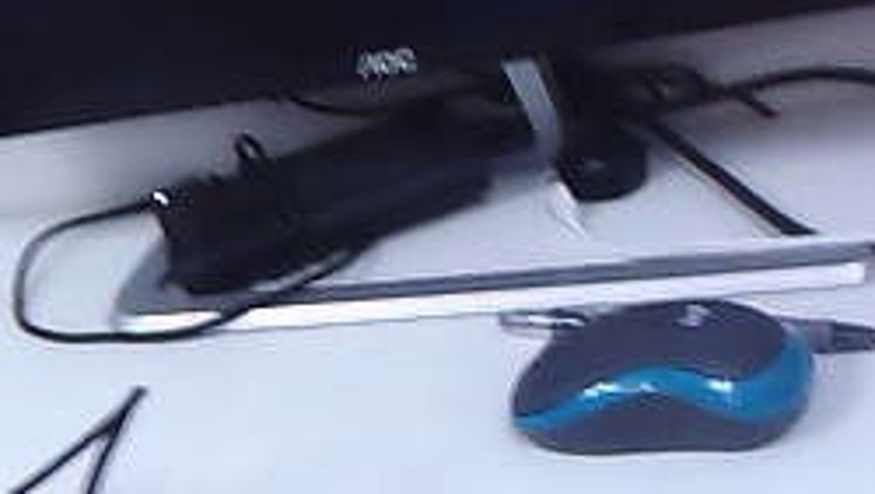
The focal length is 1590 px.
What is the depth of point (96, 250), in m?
0.79
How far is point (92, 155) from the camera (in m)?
0.82
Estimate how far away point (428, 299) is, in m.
0.65
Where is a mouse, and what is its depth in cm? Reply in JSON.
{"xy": [659, 383], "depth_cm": 50.2}
